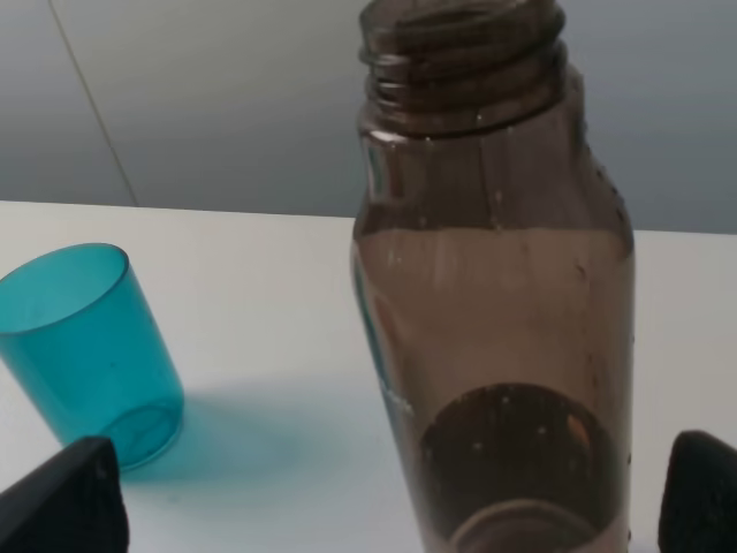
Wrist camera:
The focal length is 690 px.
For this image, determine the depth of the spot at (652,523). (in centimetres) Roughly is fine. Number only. 27
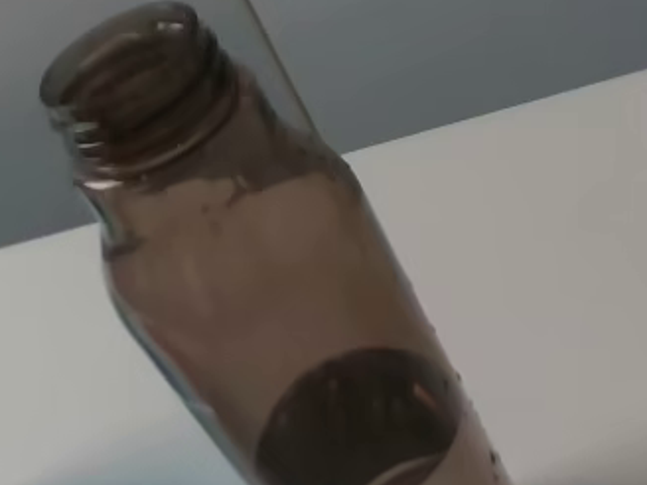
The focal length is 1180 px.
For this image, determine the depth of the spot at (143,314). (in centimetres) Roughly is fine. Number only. 27
